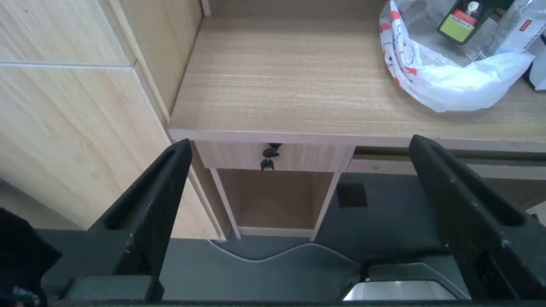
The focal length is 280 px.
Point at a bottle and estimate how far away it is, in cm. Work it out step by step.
Position in the image: (522, 24)
Edge pixels: (500, 21), (530, 43)
Size in pixels = sqrt((530 - 500)^2 + (43 - 21)^2) = 37 px
Real size ≈ 5.2 cm
Distance from the camera = focal length * real size / size in pixels = 280 * 5.2 / 37 = 39.4 cm
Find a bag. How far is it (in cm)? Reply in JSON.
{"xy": [452, 85], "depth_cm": 42.6}
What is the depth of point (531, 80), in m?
0.50
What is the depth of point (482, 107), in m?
0.46
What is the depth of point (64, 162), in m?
0.58
